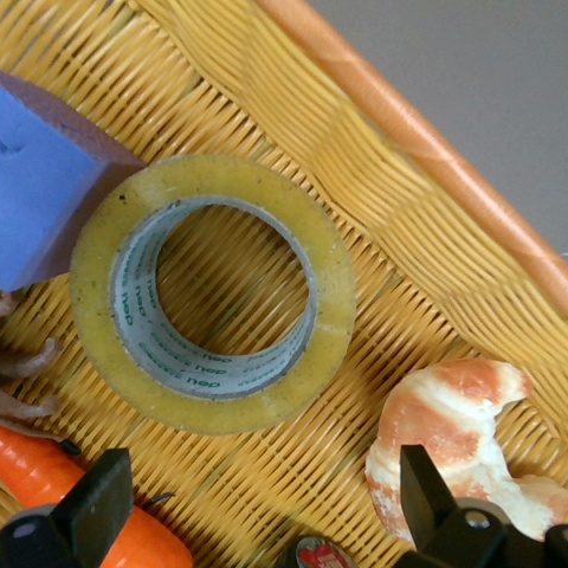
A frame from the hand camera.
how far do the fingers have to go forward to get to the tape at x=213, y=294 7.4cm or so.
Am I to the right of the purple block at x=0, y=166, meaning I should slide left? Yes
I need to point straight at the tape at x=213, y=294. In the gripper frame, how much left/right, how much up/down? Go 3.1cm to the left and 4.7cm up.
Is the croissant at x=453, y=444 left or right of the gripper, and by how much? It comes to 7.6cm to the right.
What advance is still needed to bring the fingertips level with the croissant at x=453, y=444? 2.3cm along the approach axis.
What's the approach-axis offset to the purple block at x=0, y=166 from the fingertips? Approximately 0.9cm.
